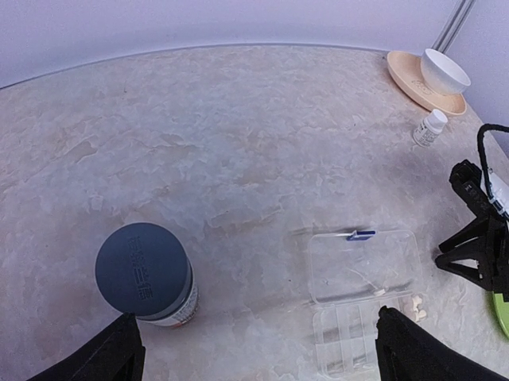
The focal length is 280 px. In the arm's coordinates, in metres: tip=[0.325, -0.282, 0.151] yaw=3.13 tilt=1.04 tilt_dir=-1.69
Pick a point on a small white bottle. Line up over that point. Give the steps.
Small white bottle: pixel (432, 125)
Spot straight below the gripper: (229, 342)
Error right in the image ~ 0.284 m
Error up in the image ~ 0.261 m
Image right, in the arm's axes = (cos(yaw), sin(yaw)) = (cos(3.13), sin(3.13)) = (-1.000, 0.012)
Image up, in the arm's axes = (-sin(yaw), cos(yaw)) = (-0.012, -1.000)
Move = error right * image right + error up * image up = 0.284 * (-1.000, 0.012) + 0.261 * (-0.012, -1.000) = (-0.287, -0.258) m
New position = tip + move = (0.325, -0.282) + (-0.287, -0.258) = (0.038, -0.540) m
Length of the move = sqrt((-0.287)**2 + (-0.258)**2) = 0.386 m
Lined up to begin with (within 0.02 m)? 0.386 >= 0.02, so no
